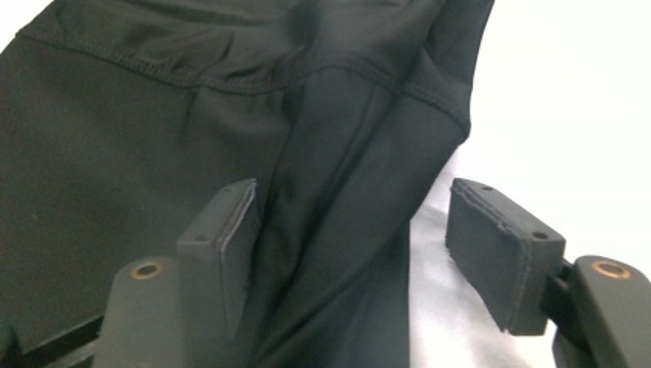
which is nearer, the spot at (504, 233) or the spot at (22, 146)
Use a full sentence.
The spot at (504, 233) and the spot at (22, 146) differ in depth, and the closer of them is the spot at (504, 233).
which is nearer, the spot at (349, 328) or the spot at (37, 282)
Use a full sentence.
The spot at (349, 328) and the spot at (37, 282) differ in depth, and the closer of them is the spot at (349, 328).
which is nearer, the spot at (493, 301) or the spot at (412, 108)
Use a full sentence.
The spot at (493, 301) and the spot at (412, 108) differ in depth, and the closer of them is the spot at (493, 301).
